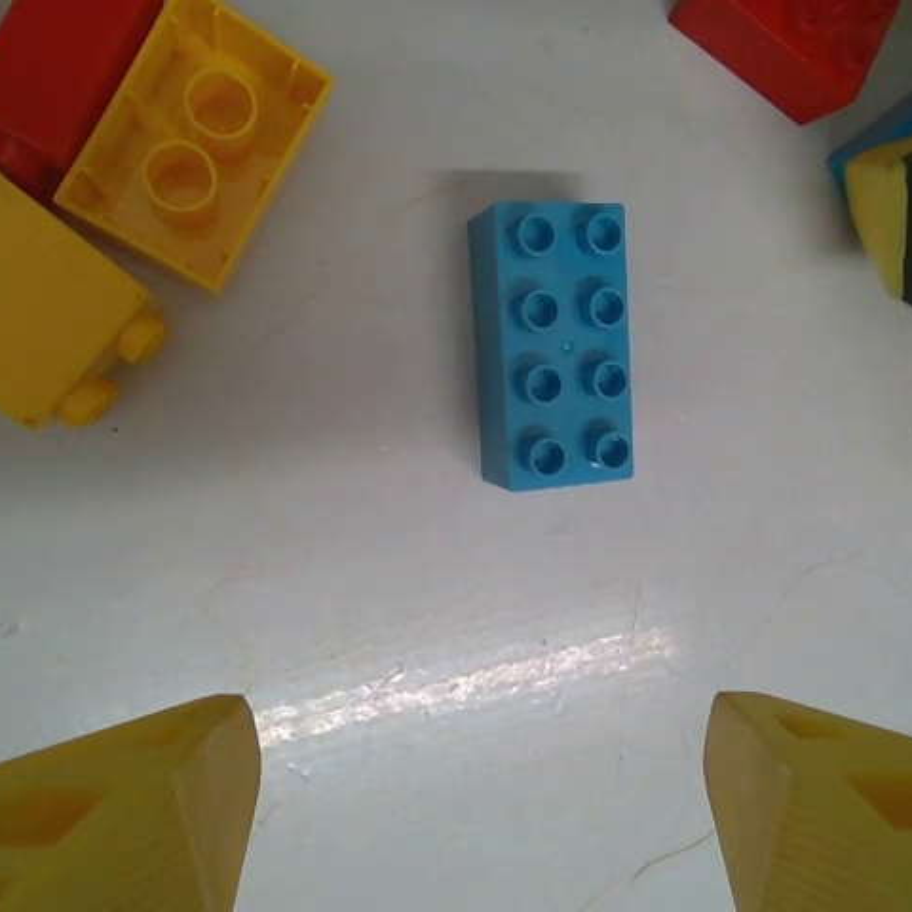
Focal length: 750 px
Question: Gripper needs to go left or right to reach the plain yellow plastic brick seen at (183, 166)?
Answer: Left

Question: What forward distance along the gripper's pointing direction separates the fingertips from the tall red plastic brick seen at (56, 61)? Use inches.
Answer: 2.7 inches

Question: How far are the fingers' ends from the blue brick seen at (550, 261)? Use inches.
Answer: 4.2 inches

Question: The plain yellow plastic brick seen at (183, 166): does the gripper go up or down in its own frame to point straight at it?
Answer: Up

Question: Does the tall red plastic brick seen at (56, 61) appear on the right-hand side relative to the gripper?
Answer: No

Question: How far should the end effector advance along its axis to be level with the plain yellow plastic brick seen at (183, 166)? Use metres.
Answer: 0.081 metres

